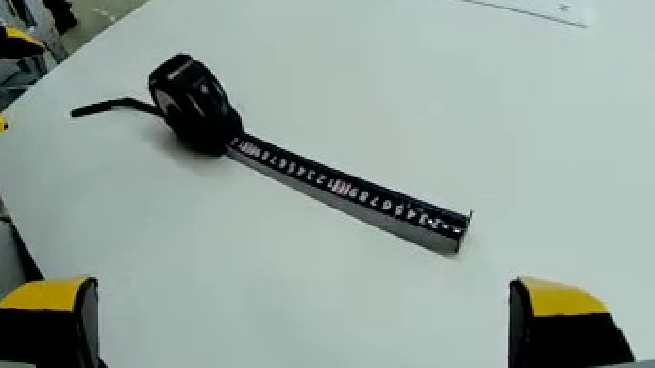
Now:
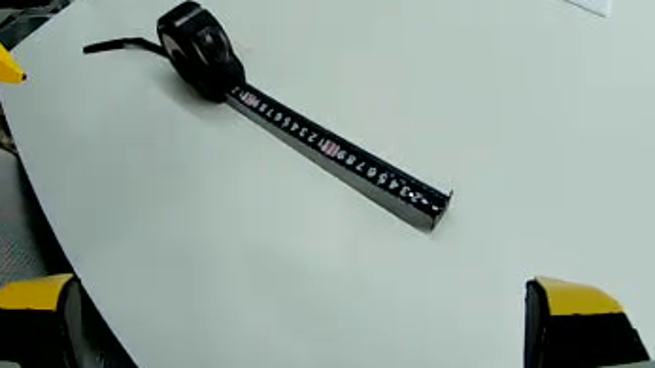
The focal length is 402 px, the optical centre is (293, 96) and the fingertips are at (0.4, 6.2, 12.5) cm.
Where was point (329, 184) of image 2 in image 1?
[341, 220]
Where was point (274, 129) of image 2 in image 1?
[279, 175]
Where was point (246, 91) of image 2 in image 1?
[245, 141]
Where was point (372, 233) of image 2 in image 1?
[388, 261]
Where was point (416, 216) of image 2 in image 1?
[438, 242]
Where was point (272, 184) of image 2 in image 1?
[283, 228]
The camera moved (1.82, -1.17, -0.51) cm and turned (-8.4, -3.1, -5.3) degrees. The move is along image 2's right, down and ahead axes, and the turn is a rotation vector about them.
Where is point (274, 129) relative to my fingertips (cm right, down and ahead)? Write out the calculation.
In image 1: (279, 175)
Lens distortion: small
With the camera's turn undone = (279, 175) rotated by (8.4, 3.1, 5.3) degrees = (296, 115)
Shift in x = 296 − 274 = 22 px
Pixels from centre = 296 − 293 = 3 px
Depth = (focal length × move right − pixels from centre × move ahead) / shift = (402 × 1.82 − 3 × (-0.51)) / 22 = (731.64 − (-1.53)) / 22 = 733.17 / 22 = 33.3 cm
Right of the camera = (x − centre x) × depth / focal length = (274 − 293) × 33.3 / 402 = -1.6 cm
Down from the camera = (y − centre y) × depth / focal length = (129 − 96) × 33.3 / 402 = 2.7 cm
From the fingertips = (right, down, depth) − fingertips = (-1.6, 2.7, 33.3) − (0.4, 6.2, 12.5) = (-2.0, -3.5, 20.8) cm
Between the fingers? no
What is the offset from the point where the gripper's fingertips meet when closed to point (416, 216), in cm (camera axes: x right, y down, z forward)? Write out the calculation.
In image 1: (438, 242)
Lens distortion: too large to triangulate
Depth by eye ≈ 26.2 cm
Right of the camera ≈ 8.5 cm
Down from the camera ≈ 8.3 cm
From the fingertips = (right, down, depth) − fingertips = (8.5, 8.3, 26.2) − (0.4, 6.2, 12.5) = (8.1, 2.1, 13.7) cm
Between the fingers? no
